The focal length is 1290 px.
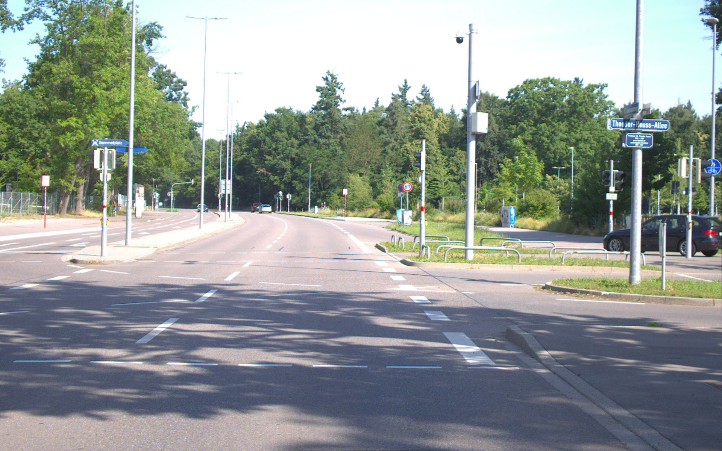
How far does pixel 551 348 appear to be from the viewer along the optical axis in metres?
13.3

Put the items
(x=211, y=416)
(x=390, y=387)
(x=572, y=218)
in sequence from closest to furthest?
(x=211, y=416) → (x=390, y=387) → (x=572, y=218)

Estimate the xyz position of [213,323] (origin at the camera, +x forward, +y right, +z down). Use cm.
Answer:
(1612, -182, 128)

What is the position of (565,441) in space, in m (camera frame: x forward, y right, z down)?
(8.35, 1.34, 1.42)

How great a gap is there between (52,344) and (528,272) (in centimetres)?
1787

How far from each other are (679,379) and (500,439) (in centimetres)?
347

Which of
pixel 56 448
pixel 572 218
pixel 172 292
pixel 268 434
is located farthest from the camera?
pixel 572 218

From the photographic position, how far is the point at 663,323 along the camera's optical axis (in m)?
17.8

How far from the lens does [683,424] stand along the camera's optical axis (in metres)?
8.97

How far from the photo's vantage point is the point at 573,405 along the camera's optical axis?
9806 millimetres

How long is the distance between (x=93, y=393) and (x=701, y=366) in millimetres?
5742

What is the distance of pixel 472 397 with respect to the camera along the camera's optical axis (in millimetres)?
10261

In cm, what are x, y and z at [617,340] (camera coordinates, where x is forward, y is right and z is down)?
(1401, 281, 130)

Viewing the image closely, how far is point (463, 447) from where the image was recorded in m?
8.14

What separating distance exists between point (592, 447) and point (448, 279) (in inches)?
702

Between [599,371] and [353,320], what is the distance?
18.0 ft

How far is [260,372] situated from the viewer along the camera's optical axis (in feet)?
38.0

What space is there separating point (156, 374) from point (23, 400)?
1668 millimetres

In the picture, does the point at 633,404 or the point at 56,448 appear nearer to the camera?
the point at 56,448

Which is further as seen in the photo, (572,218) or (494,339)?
(572,218)

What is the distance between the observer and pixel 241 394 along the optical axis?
10.2 metres

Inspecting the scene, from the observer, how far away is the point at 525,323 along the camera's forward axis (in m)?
16.8

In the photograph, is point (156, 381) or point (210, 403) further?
point (156, 381)
